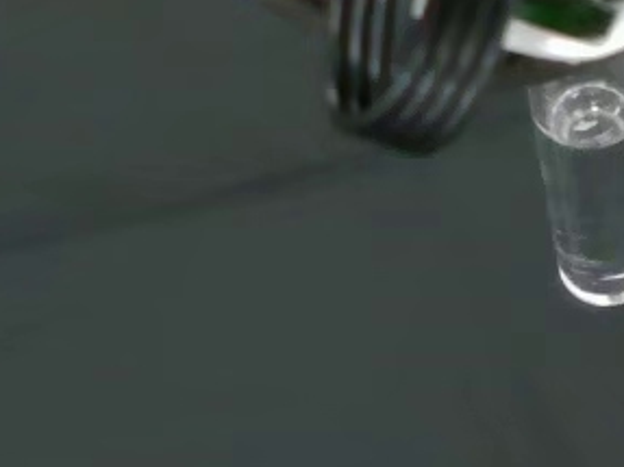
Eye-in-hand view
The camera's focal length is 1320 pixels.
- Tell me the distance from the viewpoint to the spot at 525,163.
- About 53.6 centimeters from the camera.
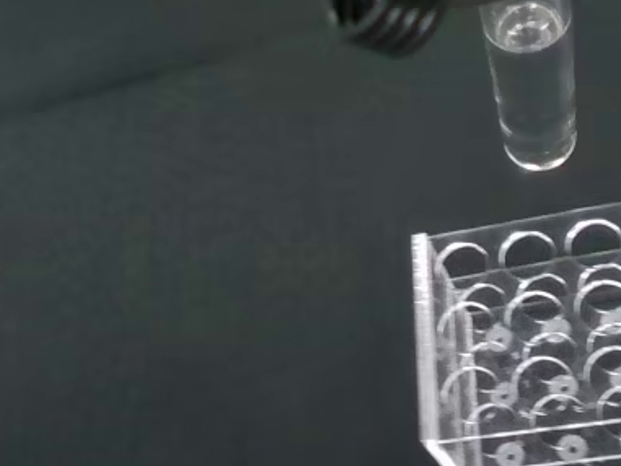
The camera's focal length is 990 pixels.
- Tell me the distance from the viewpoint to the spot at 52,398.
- About 48.3 centimeters from the camera.
